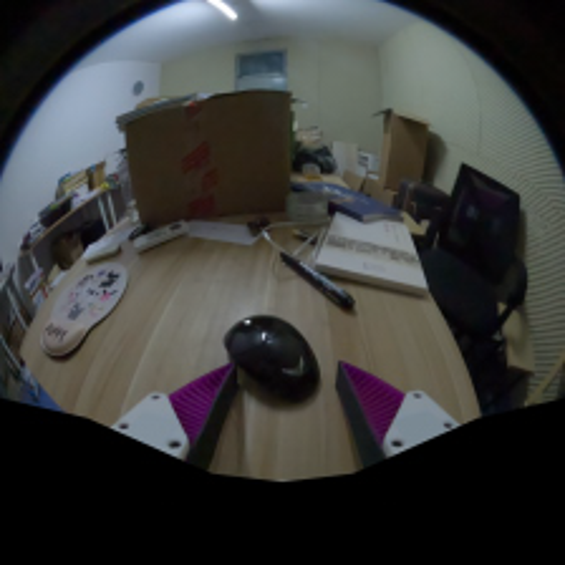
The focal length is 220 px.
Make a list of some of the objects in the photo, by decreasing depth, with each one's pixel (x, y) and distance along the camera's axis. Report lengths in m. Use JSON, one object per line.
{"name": "cardboard box", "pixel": [354, 180], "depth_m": 2.422}
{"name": "cardboard box", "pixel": [372, 185], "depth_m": 2.068}
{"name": "cardboard box", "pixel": [404, 137], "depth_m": 1.396}
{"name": "blue book", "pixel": [356, 205], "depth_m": 0.503}
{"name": "white paper sheet", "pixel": [210, 230], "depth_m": 0.460}
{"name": "white remote control", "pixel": [172, 230], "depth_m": 0.433}
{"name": "cardboard box", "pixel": [215, 155], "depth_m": 0.424}
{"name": "white book", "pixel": [382, 253], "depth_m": 0.345}
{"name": "black pen", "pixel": [329, 288], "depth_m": 0.282}
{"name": "black computer mouse", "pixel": [268, 349], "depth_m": 0.177}

